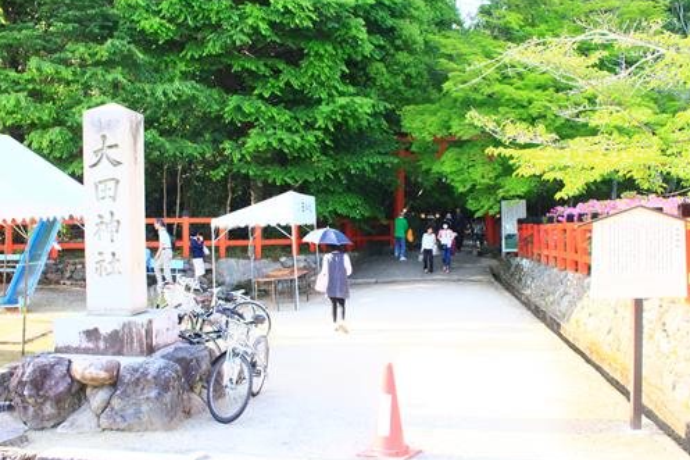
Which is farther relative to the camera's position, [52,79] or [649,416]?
[52,79]

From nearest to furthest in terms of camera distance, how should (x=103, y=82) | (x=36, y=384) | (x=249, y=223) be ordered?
1. (x=36, y=384)
2. (x=249, y=223)
3. (x=103, y=82)

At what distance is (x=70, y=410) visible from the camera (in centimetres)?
725

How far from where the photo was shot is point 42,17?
2046 centimetres

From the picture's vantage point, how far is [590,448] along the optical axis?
629cm

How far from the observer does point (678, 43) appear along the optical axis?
11.0 m

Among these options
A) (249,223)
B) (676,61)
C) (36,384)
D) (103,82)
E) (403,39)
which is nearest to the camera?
(36,384)

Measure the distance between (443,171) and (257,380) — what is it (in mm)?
12932

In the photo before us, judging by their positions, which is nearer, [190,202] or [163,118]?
[163,118]

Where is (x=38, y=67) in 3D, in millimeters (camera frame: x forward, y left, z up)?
(17965, 7422, 3932)

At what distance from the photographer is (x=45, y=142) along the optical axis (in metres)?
18.1

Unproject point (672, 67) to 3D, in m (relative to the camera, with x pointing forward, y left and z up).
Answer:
(11.11, -5.03, 2.50)

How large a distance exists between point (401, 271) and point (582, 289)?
10.4 meters

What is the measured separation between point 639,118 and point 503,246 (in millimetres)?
10297

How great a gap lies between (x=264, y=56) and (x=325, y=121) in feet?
10.4

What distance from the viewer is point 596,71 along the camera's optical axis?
43.6 feet

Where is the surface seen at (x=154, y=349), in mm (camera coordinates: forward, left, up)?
(7531, 1944, -1222)

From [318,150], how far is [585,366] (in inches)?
444

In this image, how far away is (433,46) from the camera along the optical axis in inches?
901

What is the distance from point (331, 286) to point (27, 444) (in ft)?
21.2

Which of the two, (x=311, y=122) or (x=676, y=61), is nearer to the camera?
(x=676, y=61)

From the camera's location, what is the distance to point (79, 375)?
23.6 feet

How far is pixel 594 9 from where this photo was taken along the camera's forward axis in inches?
792
